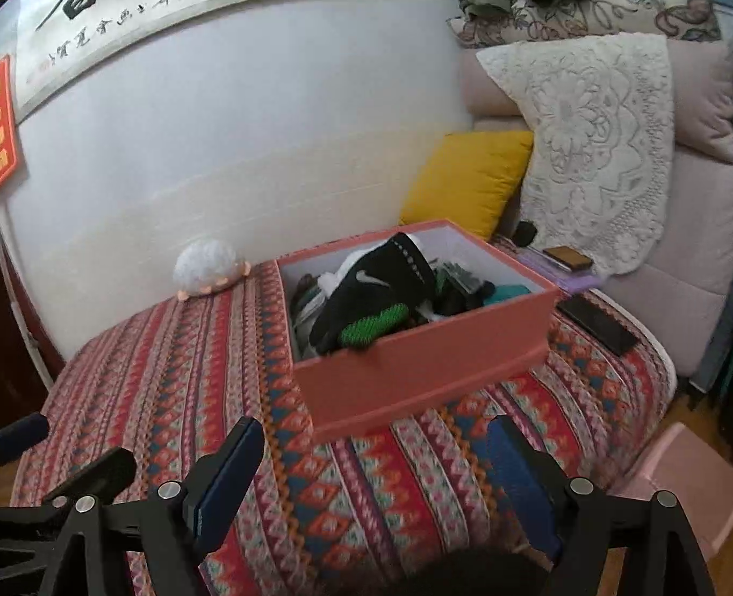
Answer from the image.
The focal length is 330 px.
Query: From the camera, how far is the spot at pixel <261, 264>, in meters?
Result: 0.886
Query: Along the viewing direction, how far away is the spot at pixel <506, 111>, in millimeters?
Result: 778
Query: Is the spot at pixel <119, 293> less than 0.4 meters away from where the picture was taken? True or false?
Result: false
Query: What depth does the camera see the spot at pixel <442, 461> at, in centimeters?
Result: 30.2
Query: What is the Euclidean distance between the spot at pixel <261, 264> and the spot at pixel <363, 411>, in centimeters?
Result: 64.4
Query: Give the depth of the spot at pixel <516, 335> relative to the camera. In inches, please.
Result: 14.3
